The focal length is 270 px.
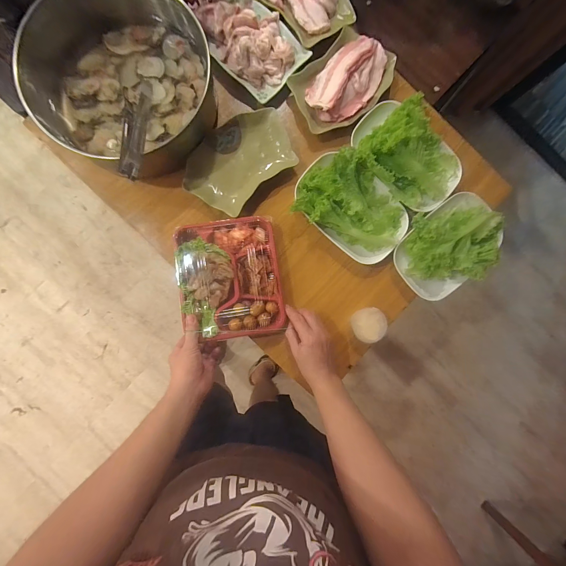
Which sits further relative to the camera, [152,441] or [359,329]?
[359,329]

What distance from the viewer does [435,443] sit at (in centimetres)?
130.1

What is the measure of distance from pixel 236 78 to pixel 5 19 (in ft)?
1.496

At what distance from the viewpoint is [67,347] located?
126.6 centimetres

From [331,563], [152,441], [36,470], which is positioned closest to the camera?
[331,563]

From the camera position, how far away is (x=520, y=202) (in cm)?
124.8

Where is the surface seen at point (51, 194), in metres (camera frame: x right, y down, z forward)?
(-1.061, -0.404, 1.226)

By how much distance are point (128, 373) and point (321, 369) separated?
116.7 cm

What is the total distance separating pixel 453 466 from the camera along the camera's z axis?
1.319 metres

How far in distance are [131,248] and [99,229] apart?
0.154 metres

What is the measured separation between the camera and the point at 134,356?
4.170 ft

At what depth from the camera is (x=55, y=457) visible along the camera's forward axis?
1227 millimetres

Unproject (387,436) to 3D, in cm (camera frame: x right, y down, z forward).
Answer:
(51.2, 75.0, 130.6)

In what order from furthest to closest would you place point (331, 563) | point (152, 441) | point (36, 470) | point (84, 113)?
point (36, 470)
point (84, 113)
point (152, 441)
point (331, 563)

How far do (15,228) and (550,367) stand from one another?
270.6cm

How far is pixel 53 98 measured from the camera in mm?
493

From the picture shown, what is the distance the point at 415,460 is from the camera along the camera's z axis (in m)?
1.290

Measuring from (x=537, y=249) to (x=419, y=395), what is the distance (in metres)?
0.916

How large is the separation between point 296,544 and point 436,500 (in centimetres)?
152.1

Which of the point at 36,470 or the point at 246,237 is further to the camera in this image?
the point at 36,470

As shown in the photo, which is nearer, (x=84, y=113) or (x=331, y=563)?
(x=331, y=563)

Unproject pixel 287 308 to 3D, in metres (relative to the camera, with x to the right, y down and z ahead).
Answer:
(0.009, 0.049, 0.512)

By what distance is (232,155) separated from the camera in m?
0.522
